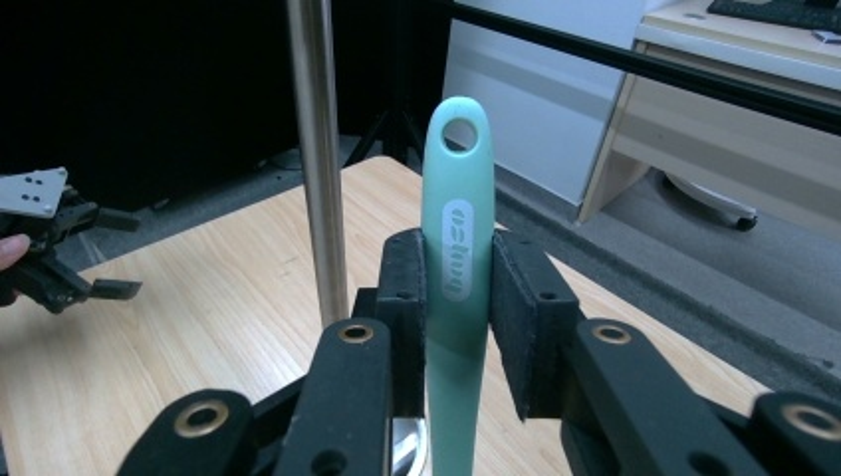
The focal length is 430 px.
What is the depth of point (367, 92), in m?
1.87
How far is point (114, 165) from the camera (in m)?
1.33
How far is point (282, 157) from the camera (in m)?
1.88
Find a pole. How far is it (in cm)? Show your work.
Position in the image: (320, 149)
Opposite edges: (302, 163), (338, 161)
Size in pixels = sqrt((338 - 302)**2 + (163 - 161)**2) = 36 px
True size ~ 1.7 cm
Distance = focal length * true size / size in pixels = 430 * 1.7 / 36 = 20.3 cm
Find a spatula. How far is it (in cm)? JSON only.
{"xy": [457, 260], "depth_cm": 10.1}
